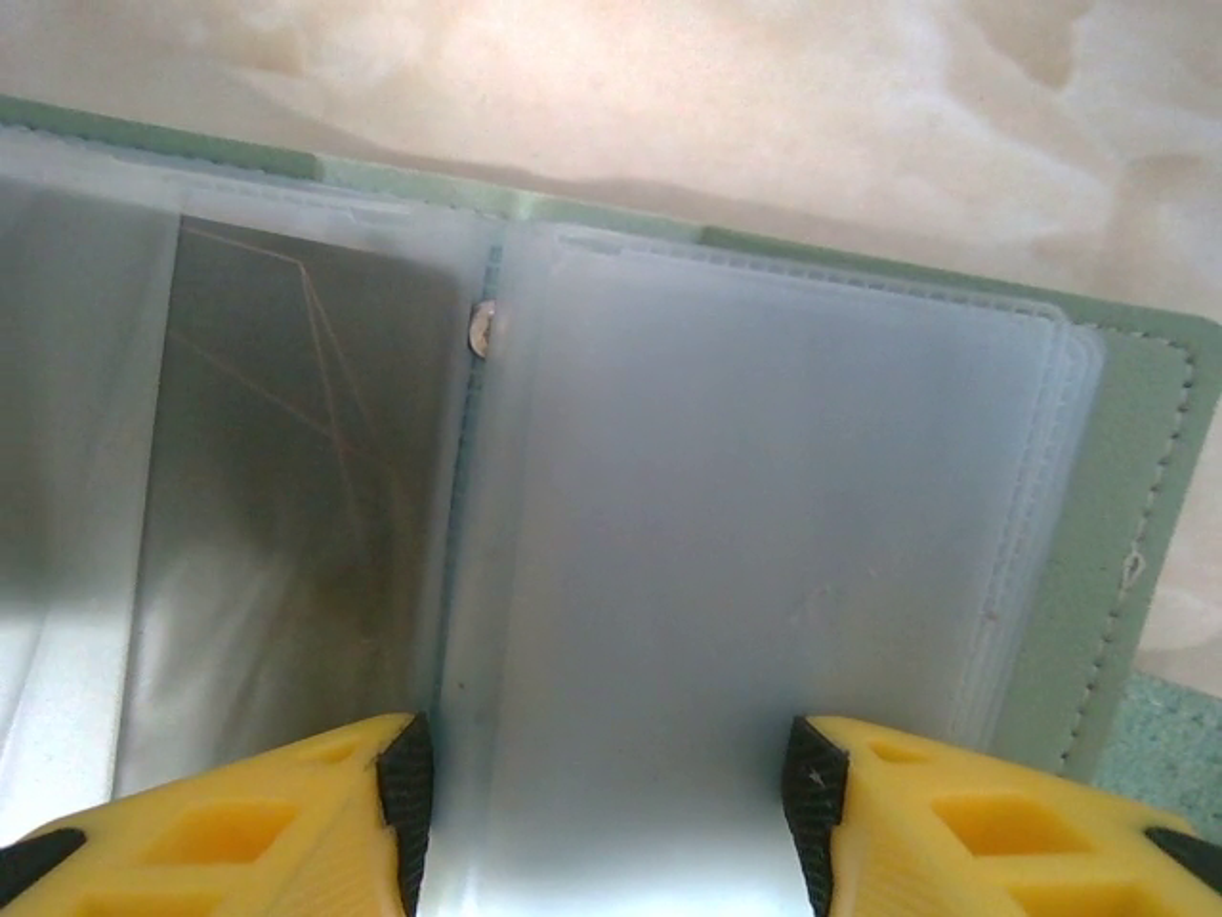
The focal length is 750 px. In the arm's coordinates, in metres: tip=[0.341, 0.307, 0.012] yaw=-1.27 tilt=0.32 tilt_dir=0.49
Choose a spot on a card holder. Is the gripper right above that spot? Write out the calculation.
Card holder: pixel (1127, 497)
Going straight down, the gripper lands at: (616, 750)
Error right in the image ≈ 0.061 m
Error up in the image ≈ 0.031 m
Image right, in the arm's axes = (cos(yaw), sin(yaw)) = (cos(-1.27), sin(-1.27)) = (0.296, -0.955)
Image up, in the arm's axes = (-sin(yaw), cos(yaw)) = (0.955, 0.296)
Move = error right * image right + error up * image up = 0.061 * (0.296, -0.955) + 0.031 * (0.955, 0.296) = (0.048, -0.049) m
Goal = tip + move = (0.341, 0.307) + (0.048, -0.049) = (0.389, 0.258) m
Distance to move = sqrt(0.048^2 + (-0.049)^2) = 0.069 m
Lined up (within 0.02 m)? 0.069 >= 0.02, so no
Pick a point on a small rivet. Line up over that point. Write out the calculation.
Small rivet: pixel (482, 331)
Going straight down, the gripper lands at: (616, 750)
Error right in the image ≈ -0.015 m
Error up in the image ≈ 0.051 m
Image right, in the arm's axes = (cos(yaw), sin(yaw)) = (cos(-1.27), sin(-1.27)) = (0.296, -0.955)
Image up, in the arm's axes = (-sin(yaw), cos(yaw)) = (0.955, 0.296)
Move = error right * image right + error up * image up = -0.015 * (0.296, -0.955) + 0.051 * (0.955, 0.296) = (0.044, 0.029) m
Goal = tip + move = (0.341, 0.307) + (0.044, 0.029) = (0.385, 0.336) m
Distance to move = sqrt(0.044^2 + 0.029^2) = 0.053 m
Lined up already (within 0.02 m)? 0.053 >= 0.02, so no
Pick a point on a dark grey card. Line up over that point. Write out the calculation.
Dark grey card: pixel (289, 497)
Going straight down, the gripper lands at: (616, 750)
Error right in the image ≈ -0.038 m
Error up in the image ≈ 0.032 m
Image right, in the arm's axes = (cos(yaw), sin(yaw)) = (cos(-1.27), sin(-1.27)) = (0.296, -0.955)
Image up, in the arm's axes = (-sin(yaw), cos(yaw)) = (0.955, 0.296)
Move = error right * image right + error up * image up = -0.038 * (0.296, -0.955) + 0.032 * (0.955, 0.296) = (0.019, 0.046) m
Goal = tip + move = (0.341, 0.307) + (0.019, 0.046) = (0.360, 0.353) m
Distance to move = sqrt(0.019^2 + 0.046^2) = 0.050 m
Lined up already (within 0.02 m)? 0.050 >= 0.02, so no
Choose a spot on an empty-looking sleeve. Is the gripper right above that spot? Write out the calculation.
Empty-looking sleeve: pixel (764, 537)
Going straight down, the gripper lands at: (616, 750)
Error right in the image ≈ 0.017 m
Error up in the image ≈ 0.027 m
Image right, in the arm's axes = (cos(yaw), sin(yaw)) = (cos(-1.27), sin(-1.27)) = (0.296, -0.955)
Image up, in the arm's axes = (-sin(yaw), cos(yaw)) = (0.955, 0.296)
Move = error right * image right + error up * image up = 0.017 * (0.296, -0.955) + 0.027 * (0.955, 0.296) = (0.031, -0.008) m
Goal = tip + move = (0.341, 0.307) + (0.031, -0.008) = (0.372, 0.299) m
Distance to move = sqrt(0.031^2 + (-0.008)^2) = 0.032 m
Lined up (within 0.02 m)? 0.032 >= 0.02, so no
